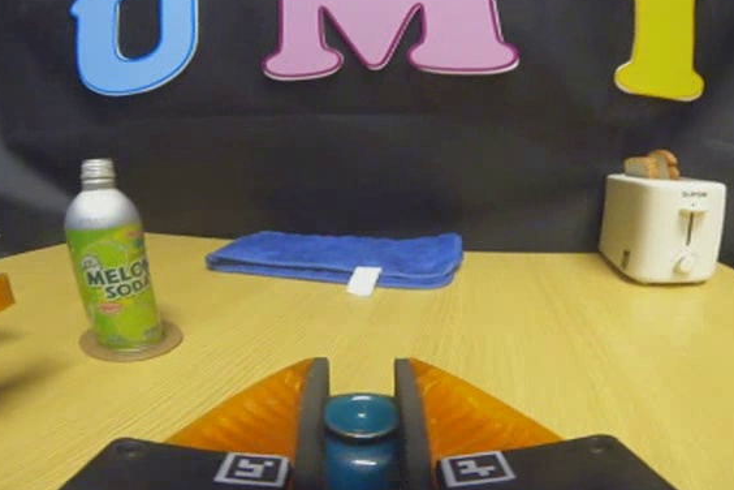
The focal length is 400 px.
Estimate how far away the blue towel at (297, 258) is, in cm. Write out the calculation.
True span ≈ 33.8 cm
Opposite edges: (207, 257), (460, 261)
Apparent span = √((460 - 207)² + (261 - 257)²) = 253 px
Depth = focal length · true span / apparent span = 400 · 33.8 / 253 = 53.4 cm
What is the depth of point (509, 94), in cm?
48.4
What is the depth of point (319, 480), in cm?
6.8
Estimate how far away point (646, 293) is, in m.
0.376
